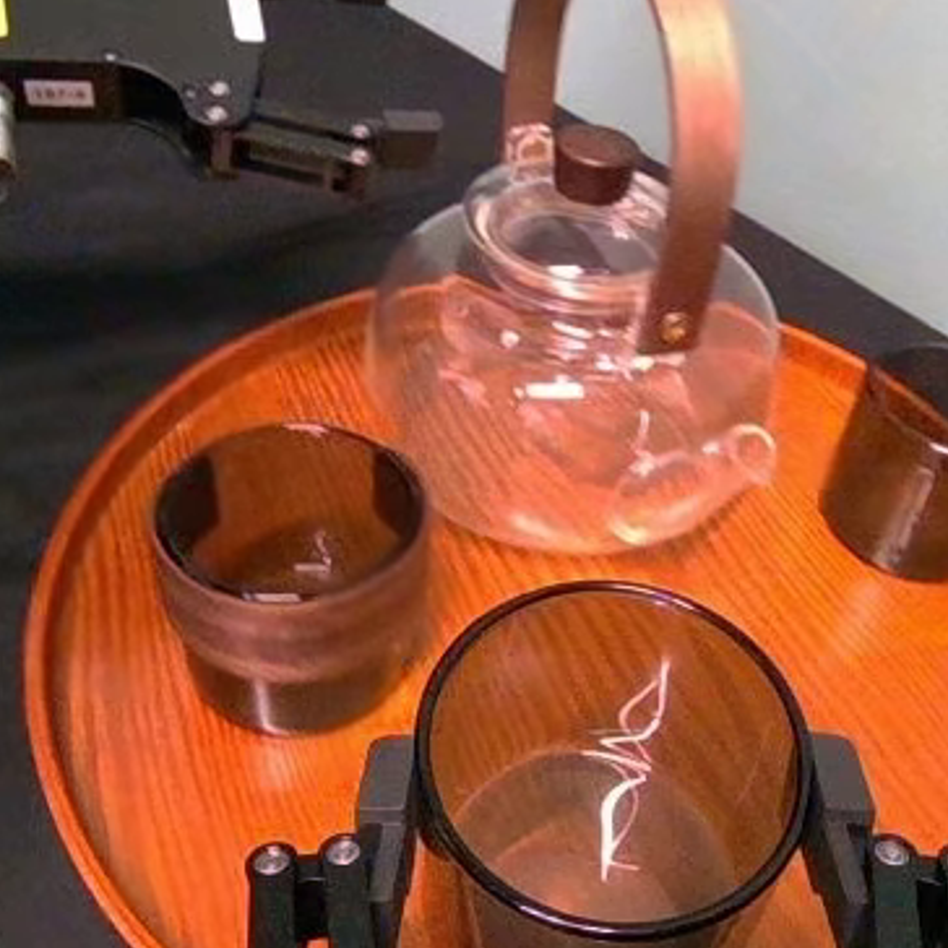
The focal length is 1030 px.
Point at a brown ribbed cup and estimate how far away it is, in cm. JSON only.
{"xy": [292, 527], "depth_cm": 31.2}
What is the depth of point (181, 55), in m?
0.305
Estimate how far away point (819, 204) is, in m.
0.530
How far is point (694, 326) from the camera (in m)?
0.291
